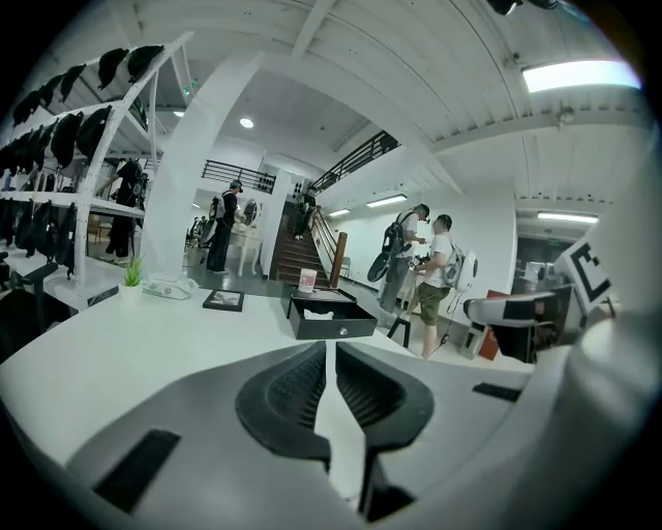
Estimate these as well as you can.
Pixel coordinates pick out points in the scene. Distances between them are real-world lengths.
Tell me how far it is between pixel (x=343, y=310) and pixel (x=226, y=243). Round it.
~276 centimetres

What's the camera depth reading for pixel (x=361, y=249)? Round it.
~446 centimetres

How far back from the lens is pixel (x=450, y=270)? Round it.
~136 centimetres

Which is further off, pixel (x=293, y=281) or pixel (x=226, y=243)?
pixel (x=293, y=281)

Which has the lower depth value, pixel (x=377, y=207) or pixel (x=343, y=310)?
pixel (x=343, y=310)

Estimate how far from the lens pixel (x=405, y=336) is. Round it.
~102 centimetres

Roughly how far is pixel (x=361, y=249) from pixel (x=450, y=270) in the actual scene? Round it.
~316 centimetres

